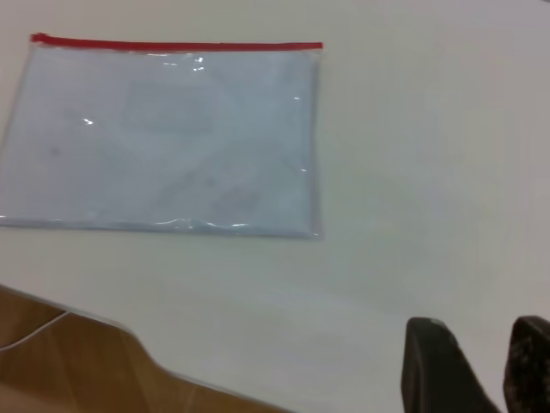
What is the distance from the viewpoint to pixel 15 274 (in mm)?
468

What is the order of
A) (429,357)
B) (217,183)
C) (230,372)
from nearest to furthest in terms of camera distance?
(429,357) → (230,372) → (217,183)

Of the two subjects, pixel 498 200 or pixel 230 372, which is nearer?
pixel 230 372

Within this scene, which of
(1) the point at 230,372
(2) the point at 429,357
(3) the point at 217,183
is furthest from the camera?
(3) the point at 217,183

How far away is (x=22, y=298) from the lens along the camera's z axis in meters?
0.476

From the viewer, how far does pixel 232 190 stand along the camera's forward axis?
20.32 inches

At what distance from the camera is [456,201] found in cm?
52.8

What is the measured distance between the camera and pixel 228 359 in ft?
1.462

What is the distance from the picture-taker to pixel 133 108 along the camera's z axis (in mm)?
550

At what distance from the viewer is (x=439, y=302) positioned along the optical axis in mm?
480

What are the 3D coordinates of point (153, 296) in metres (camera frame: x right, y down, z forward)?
(-0.104, 0.076, 0.465)

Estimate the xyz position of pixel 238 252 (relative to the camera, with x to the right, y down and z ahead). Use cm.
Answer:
(-3.0, 3.9, 48.8)

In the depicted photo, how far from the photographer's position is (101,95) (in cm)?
55.5

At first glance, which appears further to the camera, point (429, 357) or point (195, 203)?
point (195, 203)

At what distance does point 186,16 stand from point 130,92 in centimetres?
12.5

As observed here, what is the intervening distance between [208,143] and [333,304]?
20.6 cm

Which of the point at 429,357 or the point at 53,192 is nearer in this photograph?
the point at 429,357

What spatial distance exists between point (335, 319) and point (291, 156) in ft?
0.568

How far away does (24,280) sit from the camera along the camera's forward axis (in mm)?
466

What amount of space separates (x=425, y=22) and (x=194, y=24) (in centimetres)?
27.6

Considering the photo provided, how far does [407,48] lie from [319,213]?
0.806 feet

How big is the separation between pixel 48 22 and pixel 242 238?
34.2 centimetres

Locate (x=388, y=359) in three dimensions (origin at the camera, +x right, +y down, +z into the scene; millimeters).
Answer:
(102, 128, 454)
